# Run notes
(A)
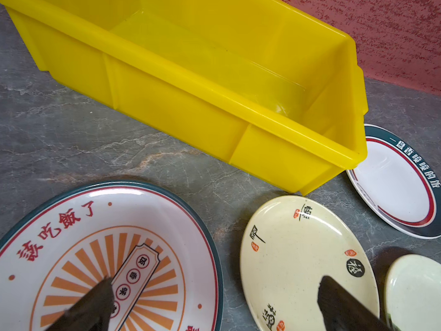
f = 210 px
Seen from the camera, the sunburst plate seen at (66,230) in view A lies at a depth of 17.8 cm.
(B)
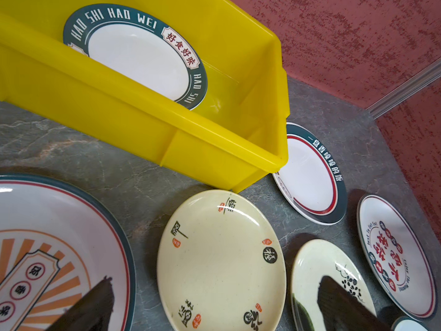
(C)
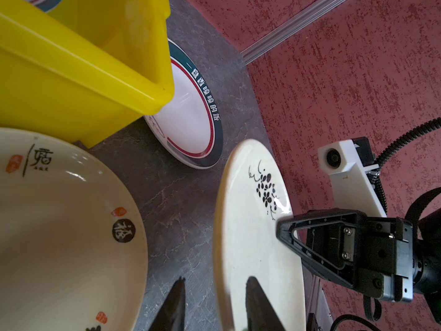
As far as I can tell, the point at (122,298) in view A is 16.7 cm from the camera.
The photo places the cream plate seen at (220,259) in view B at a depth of 23.1 cm.
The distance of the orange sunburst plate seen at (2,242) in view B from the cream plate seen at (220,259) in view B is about 18.6 cm.
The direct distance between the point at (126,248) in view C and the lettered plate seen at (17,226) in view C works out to 7.0 cm.
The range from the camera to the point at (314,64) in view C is 68.9 cm.
